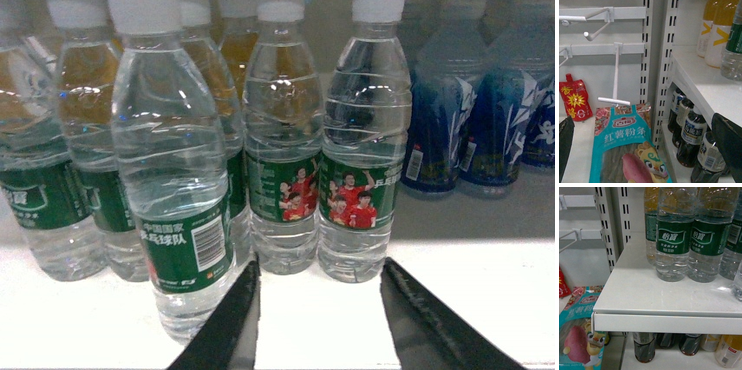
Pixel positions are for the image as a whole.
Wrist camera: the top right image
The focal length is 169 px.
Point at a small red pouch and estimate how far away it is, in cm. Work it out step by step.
Pixel: (574, 101)
Edges: (563, 101), (587, 93)
Apparent span = sqrt((587 - 563)^2 + (101 - 93)^2) = 25 px
Real span ≈ 9.0 cm
Depth = focal length * real span / apparent span = 169 * 9.0 / 25 = 60.8 cm
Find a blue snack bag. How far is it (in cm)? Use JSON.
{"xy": [627, 153], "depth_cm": 42.8}
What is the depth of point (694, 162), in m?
0.490
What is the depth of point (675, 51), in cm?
53.5
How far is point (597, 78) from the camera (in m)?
0.563
